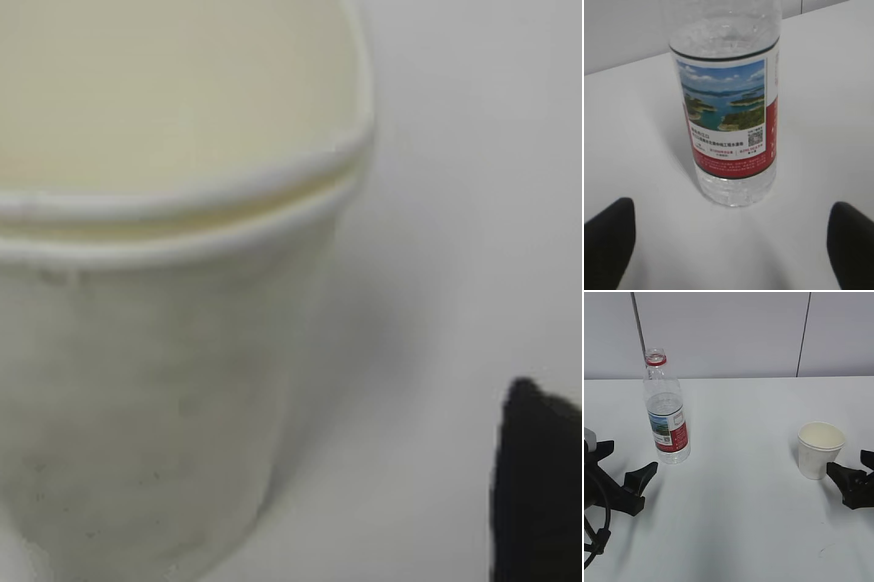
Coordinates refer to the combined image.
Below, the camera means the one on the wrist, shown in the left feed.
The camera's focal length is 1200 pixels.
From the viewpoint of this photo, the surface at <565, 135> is 25.6cm away.
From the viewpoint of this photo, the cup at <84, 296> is 12.5cm away.
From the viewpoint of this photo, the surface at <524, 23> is 28.2cm away.
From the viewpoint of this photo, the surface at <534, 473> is 11.5cm away.
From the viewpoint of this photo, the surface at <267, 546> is 19.2cm away.
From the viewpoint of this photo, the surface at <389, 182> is 24.7cm away.
